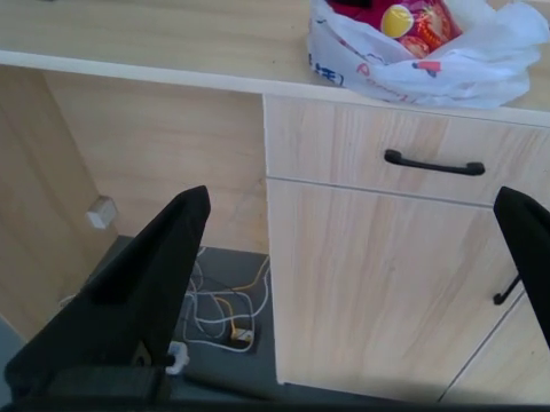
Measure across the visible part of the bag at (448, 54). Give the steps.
True size ≈ 25.1 cm
Edges: (309, 54), (540, 54)
Size in the image = 540 - 309 = 231 px
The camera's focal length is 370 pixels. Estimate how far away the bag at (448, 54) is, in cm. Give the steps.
Depth = focal length · true size / size in the image = 370 · 25.1 / 231 = 40.2 cm
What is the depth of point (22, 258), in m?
1.003
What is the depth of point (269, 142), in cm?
49.8
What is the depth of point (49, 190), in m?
1.045
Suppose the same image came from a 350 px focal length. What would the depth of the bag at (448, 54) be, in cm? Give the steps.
Depth = focal length · true size / size in the image = 350 · 25.1 / 231 = 38.0 cm
